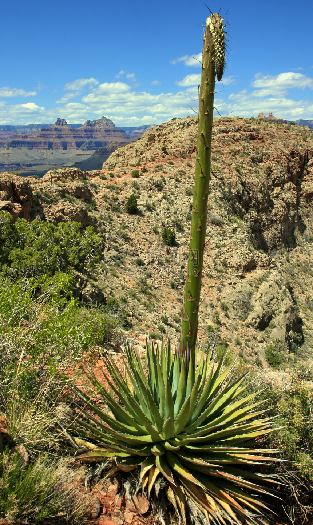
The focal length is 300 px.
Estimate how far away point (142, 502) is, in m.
2.729
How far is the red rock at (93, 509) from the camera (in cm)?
255.7
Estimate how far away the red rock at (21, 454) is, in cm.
259.6
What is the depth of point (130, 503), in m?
2.729
